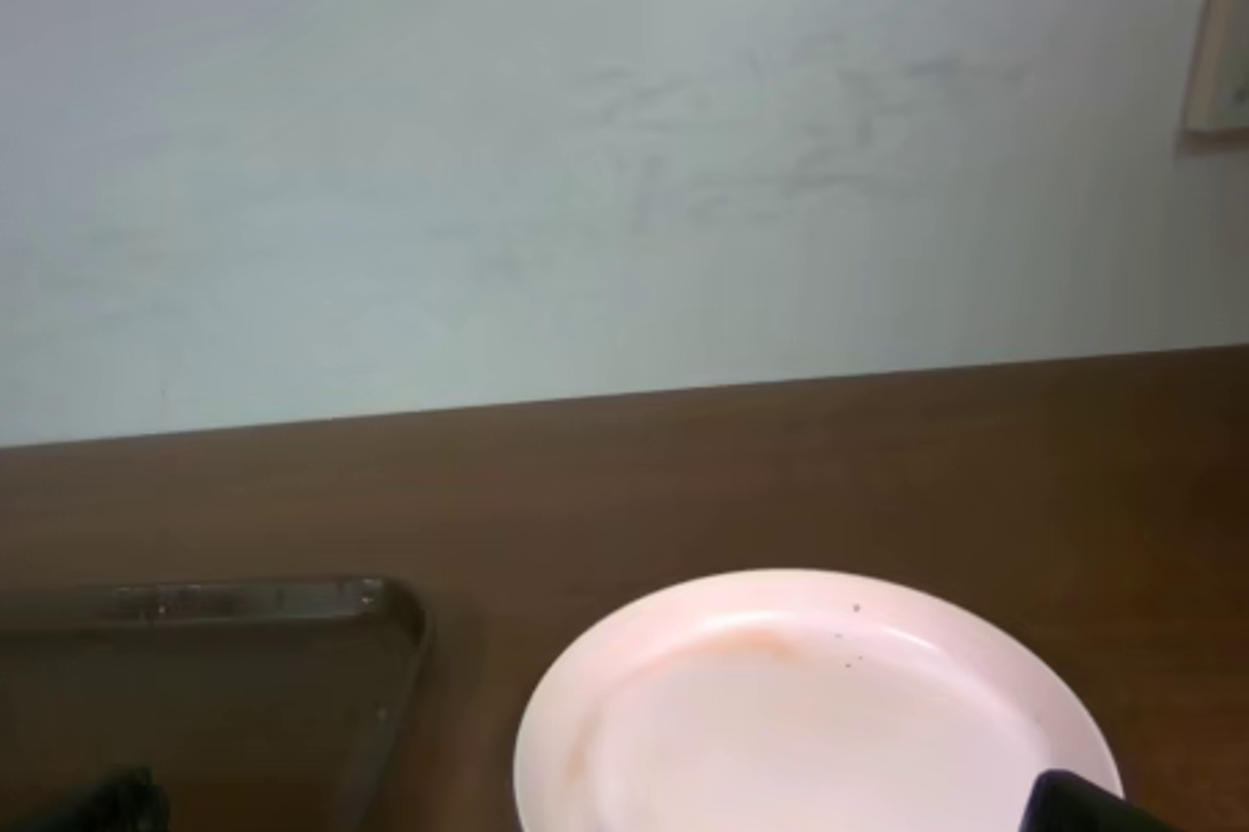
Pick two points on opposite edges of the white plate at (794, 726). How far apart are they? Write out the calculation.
Physical span ≈ 18.9 cm
Edge pixels: (514, 777), (1115, 777)
Span in the image = 1115 - 514 = 601 px
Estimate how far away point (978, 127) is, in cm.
52.5
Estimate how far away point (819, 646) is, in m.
0.35
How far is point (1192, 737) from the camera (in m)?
0.31
